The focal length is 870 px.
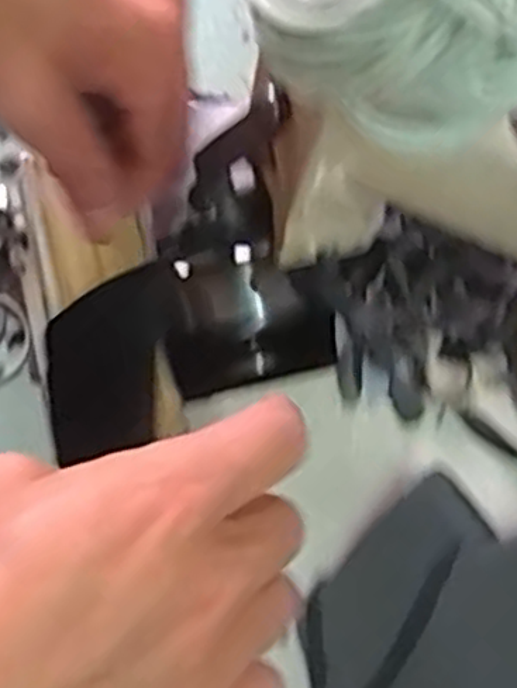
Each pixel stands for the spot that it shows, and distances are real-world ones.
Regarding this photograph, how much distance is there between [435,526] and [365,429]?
42 mm

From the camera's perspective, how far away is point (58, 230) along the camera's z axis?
34.4 centimetres

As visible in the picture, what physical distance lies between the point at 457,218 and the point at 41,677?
0.16 m

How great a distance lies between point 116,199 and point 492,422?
16.2cm

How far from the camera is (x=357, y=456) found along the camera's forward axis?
0.32m

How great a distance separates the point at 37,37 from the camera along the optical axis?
256 millimetres

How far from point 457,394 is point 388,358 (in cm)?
3.0

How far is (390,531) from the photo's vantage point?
0.31 m

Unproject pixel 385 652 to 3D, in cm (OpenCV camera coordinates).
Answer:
(4.3, 10.4, 30.5)

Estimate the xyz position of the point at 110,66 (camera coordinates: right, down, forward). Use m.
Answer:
(-0.047, -0.088, 0.264)

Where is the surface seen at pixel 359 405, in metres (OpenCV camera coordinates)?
(0.038, 0.022, 0.330)

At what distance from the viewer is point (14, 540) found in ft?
0.64

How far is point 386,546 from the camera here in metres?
0.31

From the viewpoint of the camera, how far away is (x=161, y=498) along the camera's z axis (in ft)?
0.68

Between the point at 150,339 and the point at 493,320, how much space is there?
0.447 ft

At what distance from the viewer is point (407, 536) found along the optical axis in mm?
313

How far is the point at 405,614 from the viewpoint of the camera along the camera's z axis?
0.31 meters

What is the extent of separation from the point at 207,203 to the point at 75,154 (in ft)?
0.15
